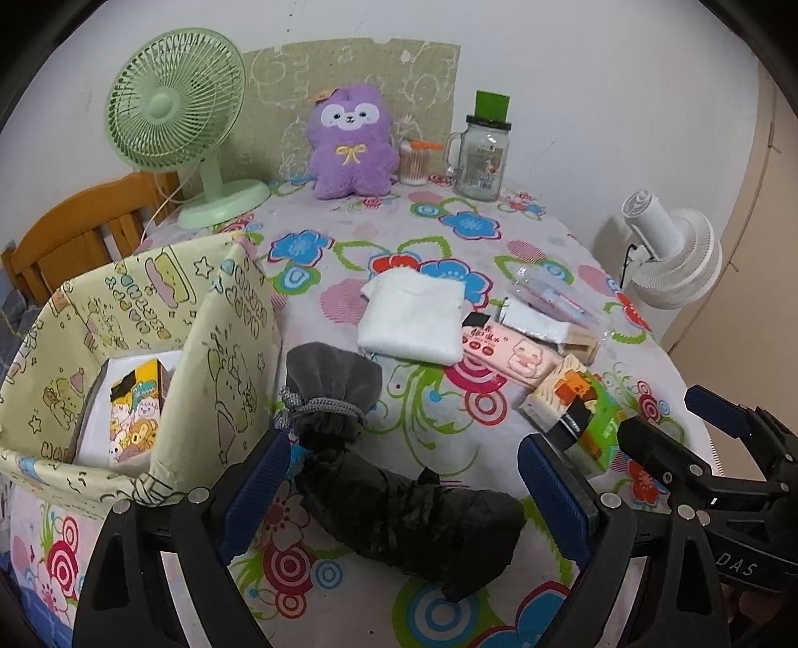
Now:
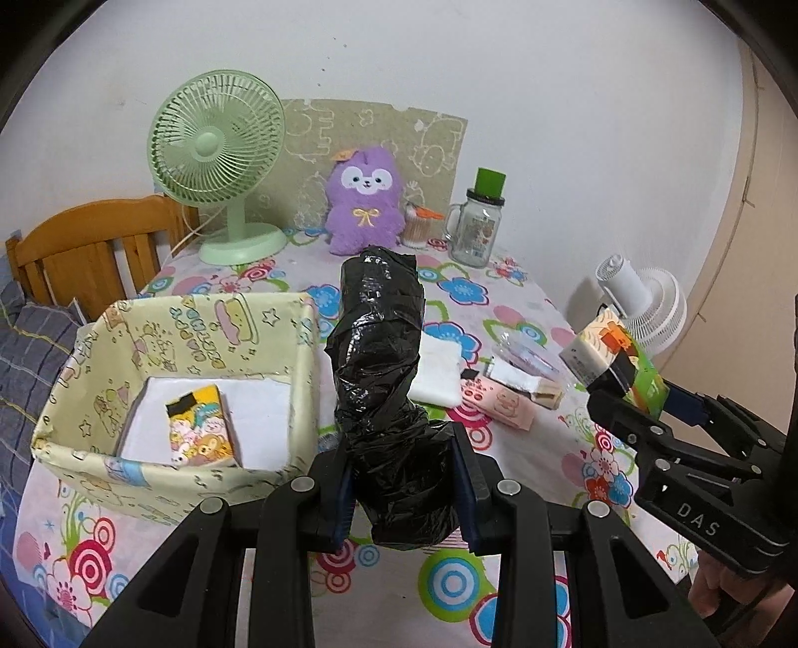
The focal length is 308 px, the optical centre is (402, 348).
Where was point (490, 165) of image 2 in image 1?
[489, 88]
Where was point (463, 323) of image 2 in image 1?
[469, 260]
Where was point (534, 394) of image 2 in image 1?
[562, 345]
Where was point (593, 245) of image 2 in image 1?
[616, 181]
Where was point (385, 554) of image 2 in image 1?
[349, 573]
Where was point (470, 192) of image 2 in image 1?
[470, 118]
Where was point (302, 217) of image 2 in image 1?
[288, 167]
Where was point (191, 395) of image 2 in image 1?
[133, 374]
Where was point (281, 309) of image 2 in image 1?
[213, 256]
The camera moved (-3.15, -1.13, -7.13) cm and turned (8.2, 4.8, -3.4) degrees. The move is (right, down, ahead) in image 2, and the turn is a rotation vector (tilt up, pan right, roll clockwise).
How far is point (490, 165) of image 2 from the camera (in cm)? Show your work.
Match in image 1: (489, 88)
Lens distortion: too large to triangulate
Estimated depth ≈ 55.7 cm
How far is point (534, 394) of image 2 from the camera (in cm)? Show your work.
Match in image 1: (562, 345)
Lens distortion: too large to triangulate
Estimated depth ≈ 30.2 cm
